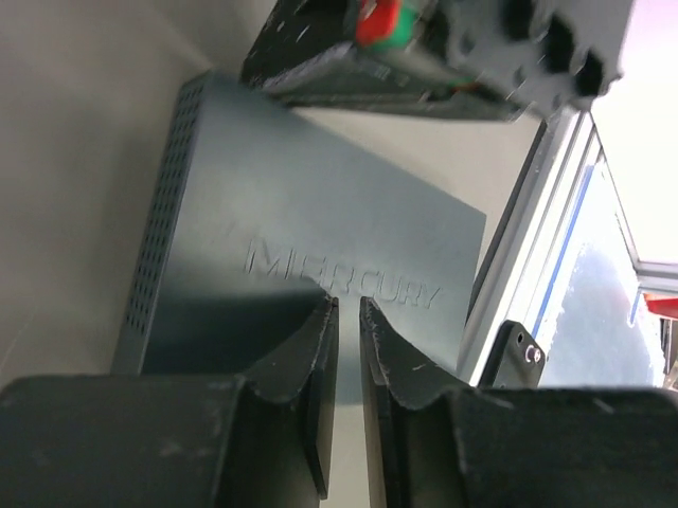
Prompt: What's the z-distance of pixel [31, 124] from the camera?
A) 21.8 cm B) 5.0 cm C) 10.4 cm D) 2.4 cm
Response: C)

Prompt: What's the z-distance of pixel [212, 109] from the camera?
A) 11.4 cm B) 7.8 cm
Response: A)

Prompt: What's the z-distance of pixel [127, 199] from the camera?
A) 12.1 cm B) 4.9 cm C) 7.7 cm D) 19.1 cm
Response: A)

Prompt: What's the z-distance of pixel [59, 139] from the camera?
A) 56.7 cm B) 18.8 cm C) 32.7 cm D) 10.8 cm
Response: D)

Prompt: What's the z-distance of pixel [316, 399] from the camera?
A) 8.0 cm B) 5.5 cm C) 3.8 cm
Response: A)

